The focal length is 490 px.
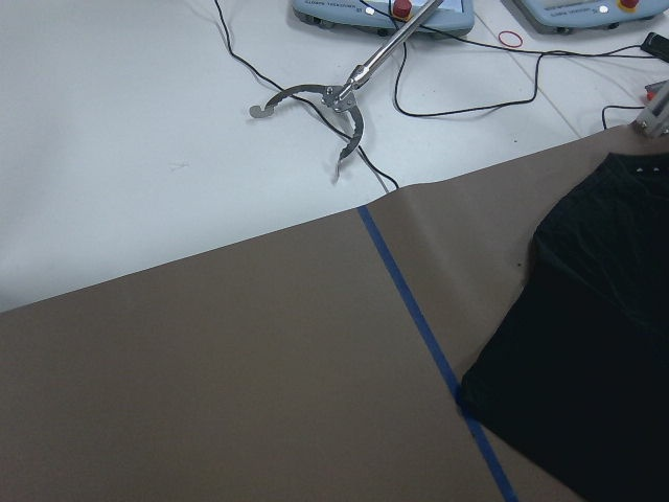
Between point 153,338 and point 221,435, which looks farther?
point 153,338

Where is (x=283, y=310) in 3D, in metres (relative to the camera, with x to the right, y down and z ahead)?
(-0.045, 0.050, 0.432)

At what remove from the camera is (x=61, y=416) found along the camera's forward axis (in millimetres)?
373

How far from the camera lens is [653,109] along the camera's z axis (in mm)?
557

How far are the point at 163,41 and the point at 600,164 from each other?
64.3cm

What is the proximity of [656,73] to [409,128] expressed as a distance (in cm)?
46.5

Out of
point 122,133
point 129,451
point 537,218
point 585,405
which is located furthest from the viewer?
point 122,133

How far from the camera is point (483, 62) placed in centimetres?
79.0

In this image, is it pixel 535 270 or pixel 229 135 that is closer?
pixel 535 270

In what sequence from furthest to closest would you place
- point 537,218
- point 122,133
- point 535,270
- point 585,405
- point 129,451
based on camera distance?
point 122,133 > point 537,218 > point 535,270 > point 585,405 > point 129,451

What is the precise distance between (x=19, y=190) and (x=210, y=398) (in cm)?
40.2

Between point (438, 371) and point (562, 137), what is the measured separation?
1.579 ft

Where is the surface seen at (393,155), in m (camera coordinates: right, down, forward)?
(0.081, -0.137, 0.675)

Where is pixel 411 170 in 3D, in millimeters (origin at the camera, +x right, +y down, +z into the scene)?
(104, -113, 664)

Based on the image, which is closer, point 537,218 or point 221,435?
point 221,435

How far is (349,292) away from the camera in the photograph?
0.445m

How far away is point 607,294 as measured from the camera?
457 mm

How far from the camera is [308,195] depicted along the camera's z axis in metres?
0.628

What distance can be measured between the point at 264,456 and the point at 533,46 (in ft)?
2.563

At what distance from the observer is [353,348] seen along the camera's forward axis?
419 mm

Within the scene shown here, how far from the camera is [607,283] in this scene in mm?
464

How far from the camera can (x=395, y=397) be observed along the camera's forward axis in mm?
401

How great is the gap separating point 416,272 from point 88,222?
39.3 centimetres
